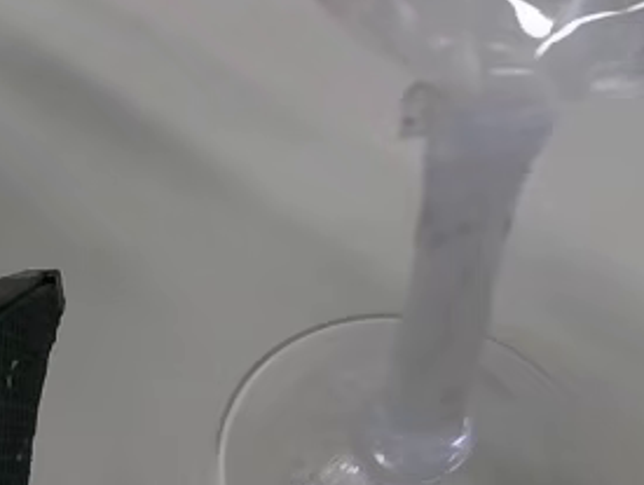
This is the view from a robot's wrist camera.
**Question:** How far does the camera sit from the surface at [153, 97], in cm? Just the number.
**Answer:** 26.0

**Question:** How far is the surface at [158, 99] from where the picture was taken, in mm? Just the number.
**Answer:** 259

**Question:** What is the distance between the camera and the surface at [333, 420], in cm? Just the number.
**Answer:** 18.1

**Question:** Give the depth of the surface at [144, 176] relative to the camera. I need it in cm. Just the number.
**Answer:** 23.5

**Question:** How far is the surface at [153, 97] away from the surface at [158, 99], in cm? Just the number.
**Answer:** 0.2

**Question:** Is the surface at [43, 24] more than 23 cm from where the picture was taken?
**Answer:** Yep

